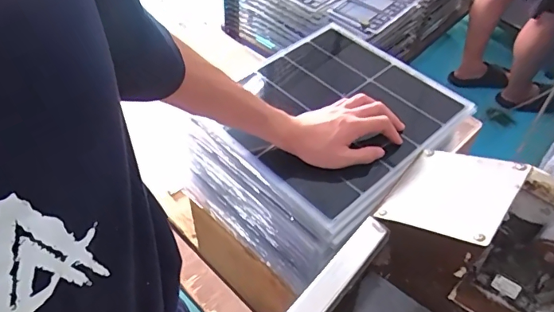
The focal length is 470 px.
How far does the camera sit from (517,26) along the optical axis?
7.288 feet

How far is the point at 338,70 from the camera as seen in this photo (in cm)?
79.2

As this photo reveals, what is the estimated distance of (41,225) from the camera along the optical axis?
0.779 feet

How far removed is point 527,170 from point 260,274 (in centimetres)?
40.3

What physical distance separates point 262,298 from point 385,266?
27.2 cm

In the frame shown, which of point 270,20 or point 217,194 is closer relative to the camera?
point 217,194

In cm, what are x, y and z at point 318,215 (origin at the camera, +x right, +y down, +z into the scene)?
(5.1, 7.3, 57.3)

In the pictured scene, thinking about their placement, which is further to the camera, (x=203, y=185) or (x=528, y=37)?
(x=528, y=37)

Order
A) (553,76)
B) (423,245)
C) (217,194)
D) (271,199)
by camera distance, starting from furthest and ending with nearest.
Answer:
1. (553,76)
2. (217,194)
3. (271,199)
4. (423,245)

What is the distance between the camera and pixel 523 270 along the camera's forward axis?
53.3 cm

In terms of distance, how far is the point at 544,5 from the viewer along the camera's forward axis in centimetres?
177.8

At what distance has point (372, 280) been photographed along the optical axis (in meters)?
0.82

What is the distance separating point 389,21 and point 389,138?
1.34 m

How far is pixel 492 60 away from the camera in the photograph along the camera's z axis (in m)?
2.30

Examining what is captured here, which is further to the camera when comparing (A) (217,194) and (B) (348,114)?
(A) (217,194)

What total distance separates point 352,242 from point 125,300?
0.960ft

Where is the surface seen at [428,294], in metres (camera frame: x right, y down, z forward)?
(0.185, 0.170, 0.569)

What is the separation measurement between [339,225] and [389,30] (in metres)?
1.58

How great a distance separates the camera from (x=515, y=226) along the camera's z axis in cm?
59.4

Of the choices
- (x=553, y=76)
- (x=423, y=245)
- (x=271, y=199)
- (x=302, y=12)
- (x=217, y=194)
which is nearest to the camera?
(x=423, y=245)

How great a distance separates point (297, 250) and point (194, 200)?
22.1 cm

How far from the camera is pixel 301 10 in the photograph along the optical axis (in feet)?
6.24

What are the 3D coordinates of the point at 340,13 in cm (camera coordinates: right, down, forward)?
(24.8, -56.0, 182.8)
